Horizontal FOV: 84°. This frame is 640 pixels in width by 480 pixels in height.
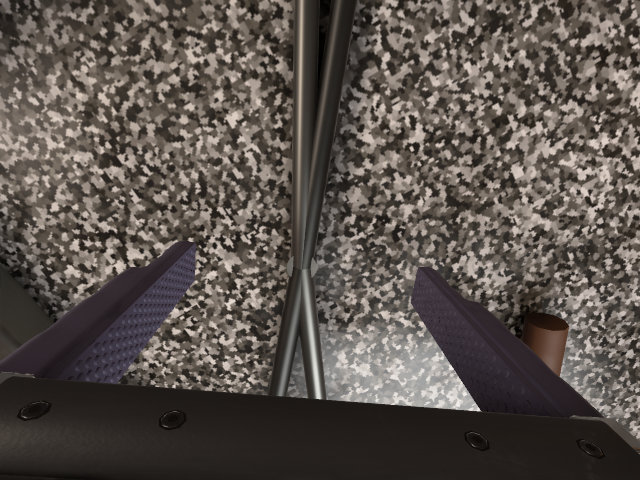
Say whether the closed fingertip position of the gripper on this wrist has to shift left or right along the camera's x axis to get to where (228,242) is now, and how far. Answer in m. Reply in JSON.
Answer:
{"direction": "left", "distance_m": 0.062}

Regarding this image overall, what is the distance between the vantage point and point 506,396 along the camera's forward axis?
115mm

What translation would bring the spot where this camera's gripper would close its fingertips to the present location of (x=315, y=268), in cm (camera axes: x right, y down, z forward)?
(0.4, 0.1, 5.2)

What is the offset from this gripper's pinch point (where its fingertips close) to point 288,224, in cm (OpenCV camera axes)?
(-1.6, -3.1, 5.8)

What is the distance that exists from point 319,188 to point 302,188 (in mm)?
12

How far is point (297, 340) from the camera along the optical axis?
0.922 feet

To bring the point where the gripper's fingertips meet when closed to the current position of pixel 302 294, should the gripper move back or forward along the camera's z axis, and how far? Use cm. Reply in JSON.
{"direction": "forward", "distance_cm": 5.4}

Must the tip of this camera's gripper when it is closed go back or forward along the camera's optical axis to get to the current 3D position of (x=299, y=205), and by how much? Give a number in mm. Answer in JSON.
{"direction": "forward", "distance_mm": 36}

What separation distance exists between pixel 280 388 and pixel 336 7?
27.5 centimetres

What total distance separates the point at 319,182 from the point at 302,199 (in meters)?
0.016

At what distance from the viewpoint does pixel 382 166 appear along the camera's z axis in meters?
0.256

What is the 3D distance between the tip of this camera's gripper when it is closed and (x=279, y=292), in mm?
81

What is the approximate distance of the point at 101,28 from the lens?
0.225m

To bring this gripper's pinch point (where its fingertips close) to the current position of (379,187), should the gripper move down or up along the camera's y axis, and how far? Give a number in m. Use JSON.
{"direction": "up", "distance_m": 0.058}

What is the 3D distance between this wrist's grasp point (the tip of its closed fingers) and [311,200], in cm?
5.9

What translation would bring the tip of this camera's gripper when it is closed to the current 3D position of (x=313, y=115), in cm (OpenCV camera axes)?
(0.3, -10.1, 2.3)

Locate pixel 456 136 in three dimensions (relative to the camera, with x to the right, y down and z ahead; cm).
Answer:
(9.8, -7.4, 25.2)

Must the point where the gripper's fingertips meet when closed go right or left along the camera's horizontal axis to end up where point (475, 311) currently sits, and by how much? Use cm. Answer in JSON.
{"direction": "right", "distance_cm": 7.5}

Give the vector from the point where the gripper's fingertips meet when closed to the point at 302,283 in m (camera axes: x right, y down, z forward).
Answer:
(-0.005, 0.012, 0.051)

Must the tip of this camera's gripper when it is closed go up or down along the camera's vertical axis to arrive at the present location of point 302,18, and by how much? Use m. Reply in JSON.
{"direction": "up", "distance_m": 0.154}
